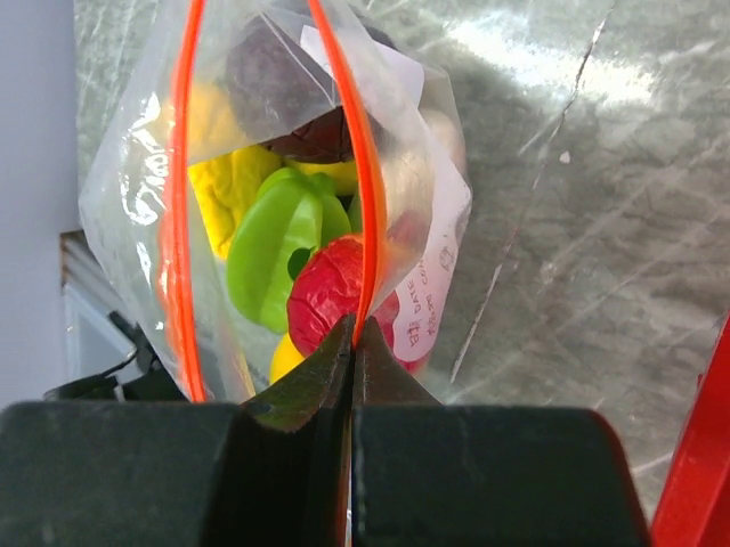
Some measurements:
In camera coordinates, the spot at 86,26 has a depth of 45 cm.
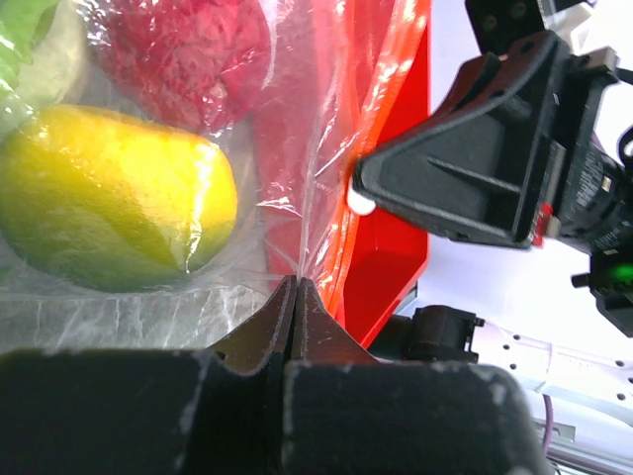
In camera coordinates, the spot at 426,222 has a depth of 18 cm.
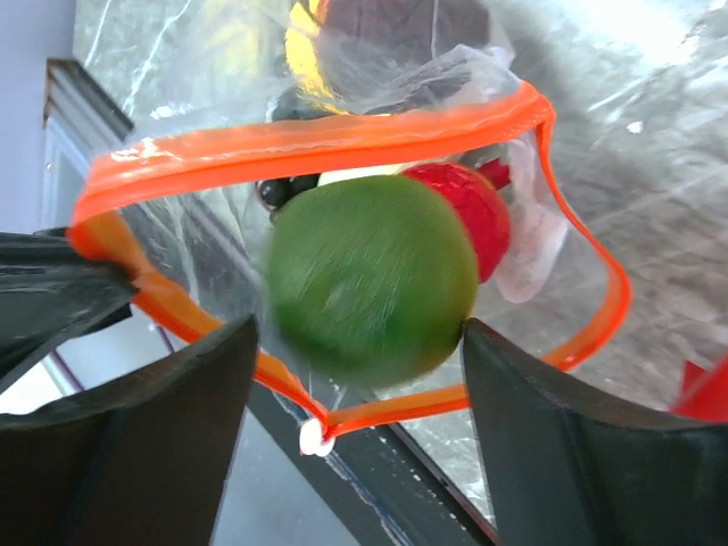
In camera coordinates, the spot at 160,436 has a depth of 9 cm.
